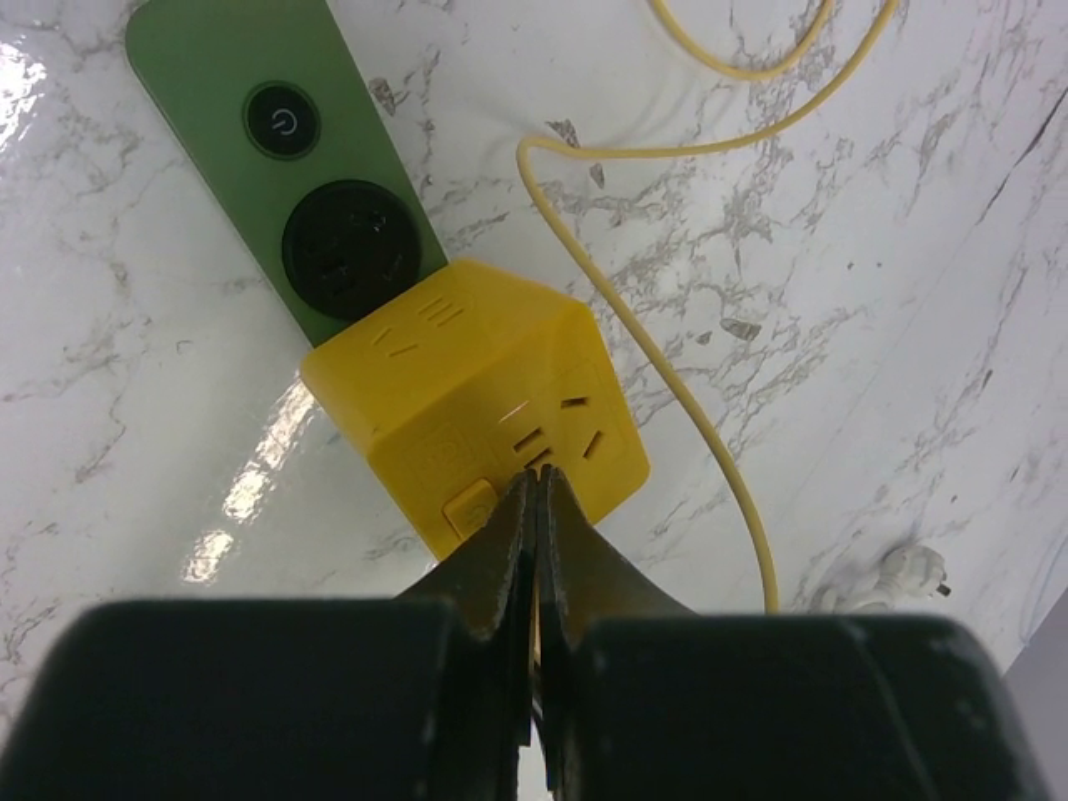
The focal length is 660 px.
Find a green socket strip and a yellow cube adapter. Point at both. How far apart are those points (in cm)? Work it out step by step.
Green socket strip: pixel (254, 82), depth ≈ 14.9 cm
Yellow cube adapter: pixel (476, 379), depth ≈ 13.7 cm
Gap in the image plane ≈ 8.6 cm
Depth gap = 14.9 − 13.7 = 1.2 cm
Total distance = √(gap in the image plane² + depth gap²) = √(8.6² + 1.2²) = 8.7 cm
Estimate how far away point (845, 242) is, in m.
0.310
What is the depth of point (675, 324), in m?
0.277
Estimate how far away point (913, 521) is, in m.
0.450
